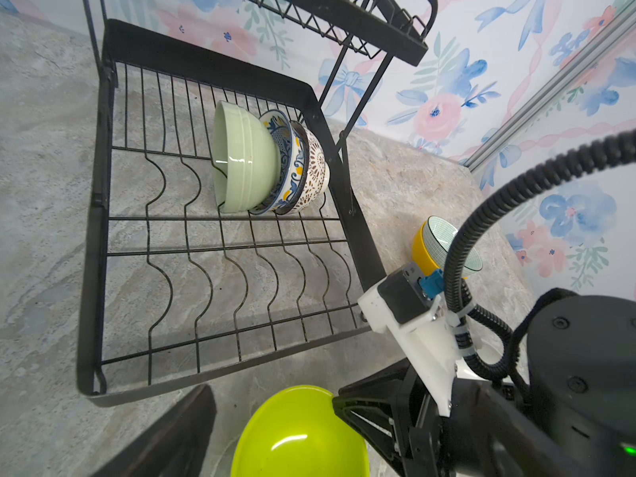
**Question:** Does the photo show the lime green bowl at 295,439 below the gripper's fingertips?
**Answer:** Yes.

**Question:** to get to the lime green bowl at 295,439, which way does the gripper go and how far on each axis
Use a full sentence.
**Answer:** Reaching the lime green bowl at 295,439 means the fingers travel 1.8 inches to the left, 7.0 inches down and 3.2 inches forward.

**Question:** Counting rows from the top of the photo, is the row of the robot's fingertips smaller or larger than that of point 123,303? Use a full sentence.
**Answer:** The row number is larger for the robot's fingertips.

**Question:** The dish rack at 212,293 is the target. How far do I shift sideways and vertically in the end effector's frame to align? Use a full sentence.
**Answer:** The alignment correction needed for the dish rack at 212,293 in the gripper's frame is 5.5 inches to the left and 3.4 inches down.

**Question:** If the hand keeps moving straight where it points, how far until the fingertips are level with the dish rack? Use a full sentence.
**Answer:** Along the gripper's pointing direction, the dish rack lies ahead of the fingertips by 6.7 inches.

